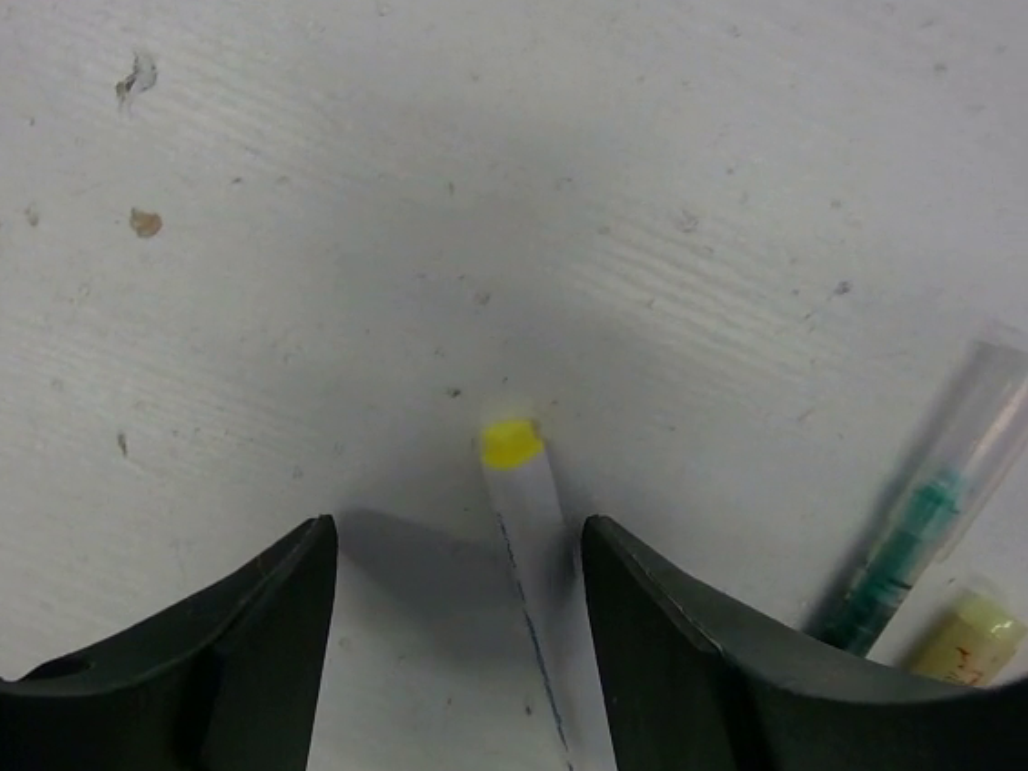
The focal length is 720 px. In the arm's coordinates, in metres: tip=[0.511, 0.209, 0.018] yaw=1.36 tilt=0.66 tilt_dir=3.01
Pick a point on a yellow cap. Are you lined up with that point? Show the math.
Yellow cap: pixel (512, 440)
Where the gripper would land if it went straight down: (458, 487)
Error right in the image: about 0.012 m
Error up in the image: about 0.011 m
Image right, in the arm's axes = (cos(yaw), sin(yaw)) = (cos(1.36), sin(1.36)) = (0.209, 0.978)
Image up, in the arm's axes = (-sin(yaw), cos(yaw)) = (-0.978, 0.209)
Move = error right * image right + error up * image up = 0.012 * (0.209, 0.978) + 0.011 * (-0.978, 0.209) = (-0.008, 0.014) m
Goal = tip + move = (0.511, 0.209) + (-0.008, 0.014) = (0.503, 0.223) m
Length of the move = sqrt((-0.008)^2 + 0.014^2) = 0.016 m
Lined up (within 0.02 m)? 0.016 < 0.02, so yes
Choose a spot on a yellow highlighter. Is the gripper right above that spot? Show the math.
Yellow highlighter: pixel (544, 553)
Where the gripper would land if it went straight down: (458, 487)
Error right in the image: about 0.019 m
Error up in the image: about -0.013 m
Image right, in the arm's axes = (cos(yaw), sin(yaw)) = (cos(1.36), sin(1.36)) = (0.209, 0.978)
Image up, in the arm's axes = (-sin(yaw), cos(yaw)) = (-0.978, 0.209)
Move = error right * image right + error up * image up = 0.019 * (0.209, 0.978) + (-0.013) * (-0.978, 0.209) = (0.017, 0.016) m
Goal = tip + move = (0.511, 0.209) + (0.017, 0.016) = (0.528, 0.225) m
Length of the move = sqrt(0.017^2 + 0.016^2) = 0.023 m
Lined up (within 0.02 m)? 0.023 >= 0.02, so no
